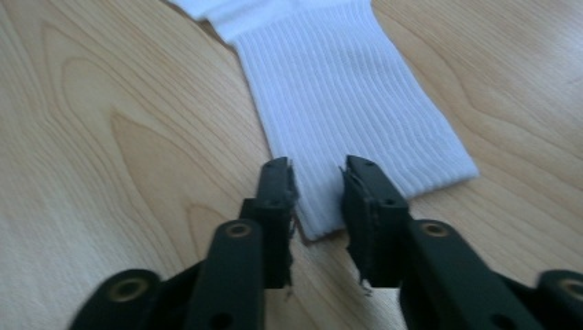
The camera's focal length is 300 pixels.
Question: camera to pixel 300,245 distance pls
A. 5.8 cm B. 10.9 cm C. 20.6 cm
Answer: B. 10.9 cm

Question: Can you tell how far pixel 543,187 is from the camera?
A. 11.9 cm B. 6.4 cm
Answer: A. 11.9 cm

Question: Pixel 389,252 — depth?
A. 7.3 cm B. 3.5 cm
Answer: A. 7.3 cm

